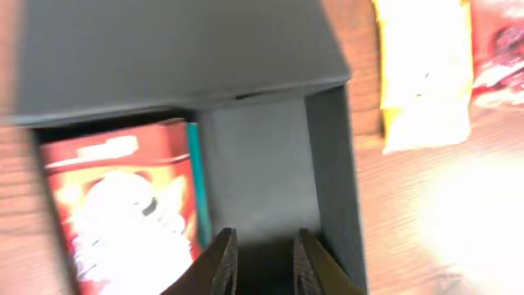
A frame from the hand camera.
Query: Find the left/right offset of the red snack box @ <120, 173> relative to the tips of the gripper. [cm] Spell it out.
Result: left eight centimetres
Query: How much farther forward along the gripper's axis is the red snack box @ <120, 173> than the fingertips? [cm] Spell it out.
Result: five centimetres
